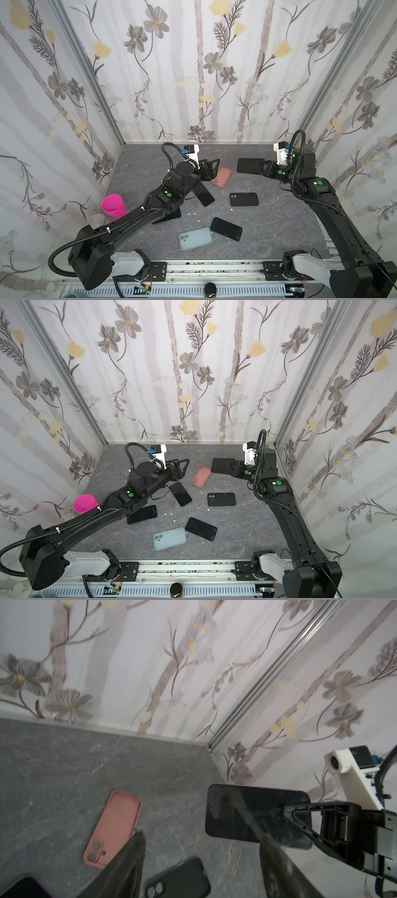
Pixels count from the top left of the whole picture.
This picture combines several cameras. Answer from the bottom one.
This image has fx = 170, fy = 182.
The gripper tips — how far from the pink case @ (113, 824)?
0.347 metres.

